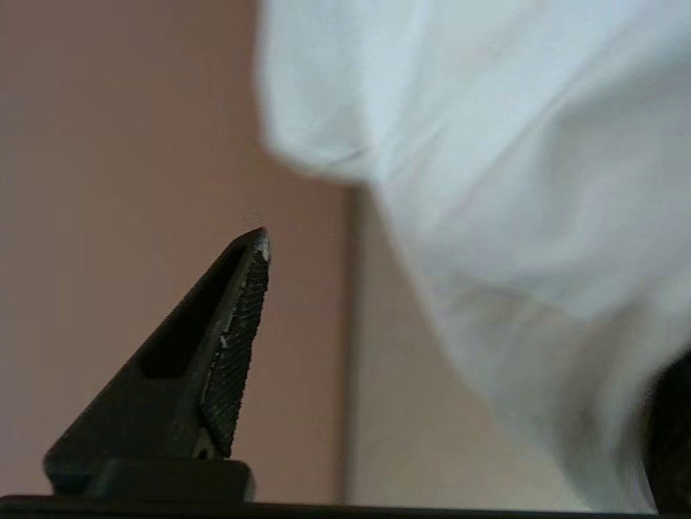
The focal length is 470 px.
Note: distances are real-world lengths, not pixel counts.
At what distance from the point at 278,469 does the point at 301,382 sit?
253 millimetres

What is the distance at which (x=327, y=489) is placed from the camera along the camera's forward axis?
1.434 m

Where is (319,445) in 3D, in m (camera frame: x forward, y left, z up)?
(1.437, 0.077, -0.572)

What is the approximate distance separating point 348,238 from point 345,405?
0.543 meters

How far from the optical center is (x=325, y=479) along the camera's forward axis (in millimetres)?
1433

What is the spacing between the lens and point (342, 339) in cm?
151.7

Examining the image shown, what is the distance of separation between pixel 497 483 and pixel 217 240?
3.068 ft

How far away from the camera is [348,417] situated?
59.09 inches

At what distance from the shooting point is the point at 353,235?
5.149ft

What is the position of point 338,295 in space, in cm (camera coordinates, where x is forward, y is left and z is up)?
(152.4, 1.9, -11.7)

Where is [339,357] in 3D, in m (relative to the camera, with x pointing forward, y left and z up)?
(1.504, 0.017, -0.315)

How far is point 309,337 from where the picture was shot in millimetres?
1458

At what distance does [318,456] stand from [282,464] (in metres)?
0.119

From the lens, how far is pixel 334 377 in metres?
1.488

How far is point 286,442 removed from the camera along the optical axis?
1383 mm

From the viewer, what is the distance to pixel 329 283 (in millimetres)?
1513
